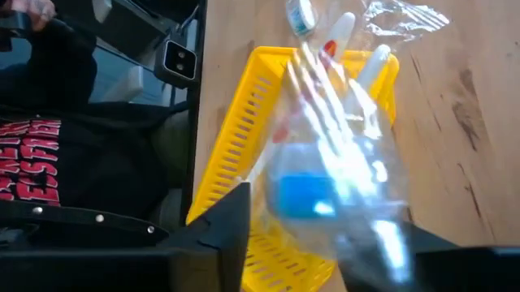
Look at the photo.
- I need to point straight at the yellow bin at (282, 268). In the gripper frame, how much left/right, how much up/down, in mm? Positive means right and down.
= (1, 80)
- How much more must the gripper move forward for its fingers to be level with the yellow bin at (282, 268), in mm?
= 36
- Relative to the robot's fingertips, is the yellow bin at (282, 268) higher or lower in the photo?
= lower
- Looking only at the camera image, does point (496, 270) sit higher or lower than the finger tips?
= lower
